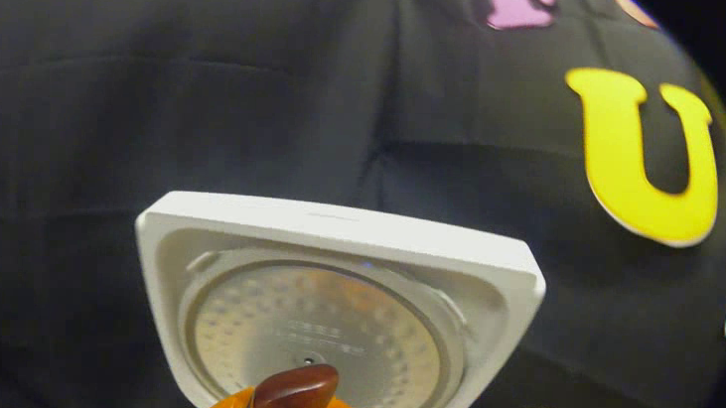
**Question:** What distance is pixel (28, 377) from the camera at?
**Answer:** About 281 mm

**Question:** depth from camera for pixel (130, 318)
**Answer:** About 478 mm

**Question:** Depth of pixel (160, 60) from the viewer?
**Answer:** About 475 mm

